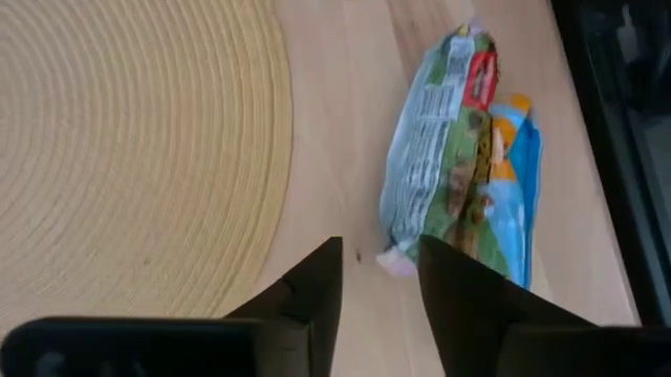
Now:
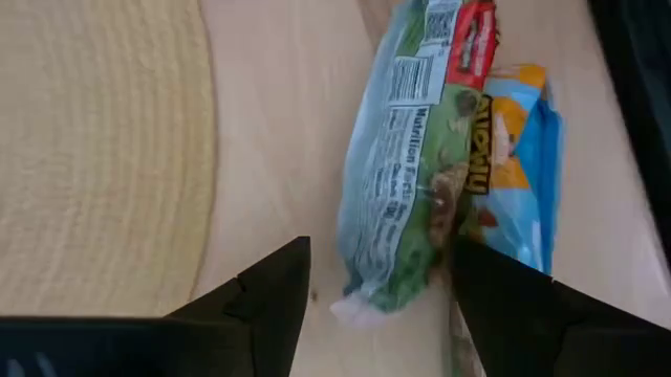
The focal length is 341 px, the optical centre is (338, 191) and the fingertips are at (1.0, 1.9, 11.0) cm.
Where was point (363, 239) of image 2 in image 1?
[398, 213]
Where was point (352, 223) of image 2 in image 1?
[391, 202]
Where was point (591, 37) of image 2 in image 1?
[566, 74]
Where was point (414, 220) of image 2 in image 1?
[437, 199]
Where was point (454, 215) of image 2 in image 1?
[465, 196]
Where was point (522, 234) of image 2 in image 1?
[511, 212]
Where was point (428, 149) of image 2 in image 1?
[448, 150]
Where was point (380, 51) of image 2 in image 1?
[415, 80]
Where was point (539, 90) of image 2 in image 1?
[526, 113]
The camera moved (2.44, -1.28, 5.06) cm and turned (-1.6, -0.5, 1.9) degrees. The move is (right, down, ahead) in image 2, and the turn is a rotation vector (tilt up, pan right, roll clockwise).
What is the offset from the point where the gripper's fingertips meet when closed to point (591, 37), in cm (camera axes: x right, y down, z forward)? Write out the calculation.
Same point in image 1: (566, 74)
Lens distortion: small
Without the rotation = (566, 74) rotated by (1.6, 0.5, -1.9) degrees = (569, 55)
Shift in x = 569 − 591 = -22 px
Pixels from centre = 569 − 338 = 231 px
Depth = (focal length × move right − pixels from centre × move ahead) ÷ shift = (341 × 2.44 − 231 × 5.06) ÷ (-22) = (832.04 − 1168.86) ÷ (-22) = -336.82 ÷ (-22) = 15.3 cm
Right of the camera ≈ 11.5 cm
Down from the camera ≈ -7.1 cm
From the fingertips = (right, down, depth) − fingertips = (11.5, -7.1, 15.3) − (1.0, 1.9, 11.0) = (10.5, -9.0, 4.3) cm
Between the fingers? no
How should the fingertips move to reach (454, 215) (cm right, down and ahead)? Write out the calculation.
Same point in image 1: (465, 196)
Lens distortion: small
Without the rotation = (465, 196) rotated by (1.6, 0.5, -1.9) degrees = (468, 182)
Shift in y = 182 − 215 = -33 px
Pixels from centre = 182 − 191 = -9 px
Depth = (focal length × move down − pixels from centre × move ahead) ÷ shift = (341 × (-1.28) − (-9) × 5.06) ÷ (-33) = (-436.48 − (-45.54)) ÷ (-33) = -390.94 ÷ (-33) = 11.8 cm
Right of the camera = (x − centre x) × depth ÷ focal length = (454 − 338) × 11.8 ÷ 341 = 4.0 cm
Down from the camera = (y − centre y) × depth ÷ focal length = (215 − 191) × 11.8 ÷ 341 = 0.8 cm
From the fingertips = (right, down, depth) − fingertips = (4.0, 0.8, 11.8) − (1.0, 1.9, 11.0) = (3.0, -1.1, 0.8) cm
Between the fingers? maybe
